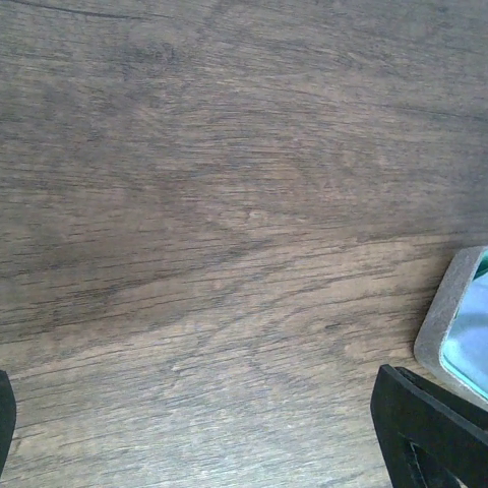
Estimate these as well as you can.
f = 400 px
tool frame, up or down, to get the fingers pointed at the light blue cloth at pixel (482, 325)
It's down.
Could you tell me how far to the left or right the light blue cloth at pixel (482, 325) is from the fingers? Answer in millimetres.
138 millimetres right, more or less.
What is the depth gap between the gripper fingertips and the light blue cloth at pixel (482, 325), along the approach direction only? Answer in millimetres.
Around 83 millimetres to go.
